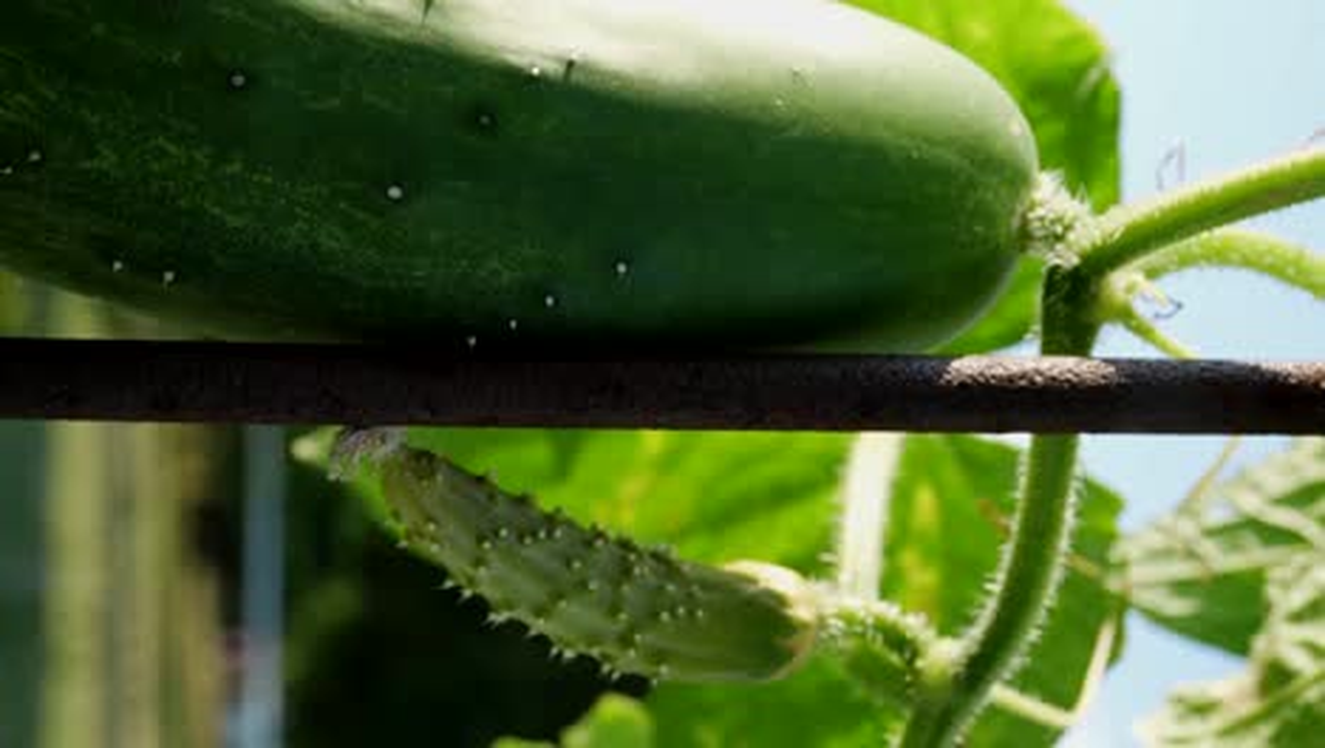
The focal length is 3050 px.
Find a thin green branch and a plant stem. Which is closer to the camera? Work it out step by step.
Thin green branch: at (864, 511), depth: about 41.1 cm
Plant stem: at (1156, 335), depth: about 34.7 cm
Depths: 34.7 < 41.1
Closer: plant stem
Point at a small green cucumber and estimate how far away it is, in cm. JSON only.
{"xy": [601, 579], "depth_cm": 33.7}
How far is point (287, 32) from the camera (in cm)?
28.2
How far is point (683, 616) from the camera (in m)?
0.345
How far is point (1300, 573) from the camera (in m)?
0.465
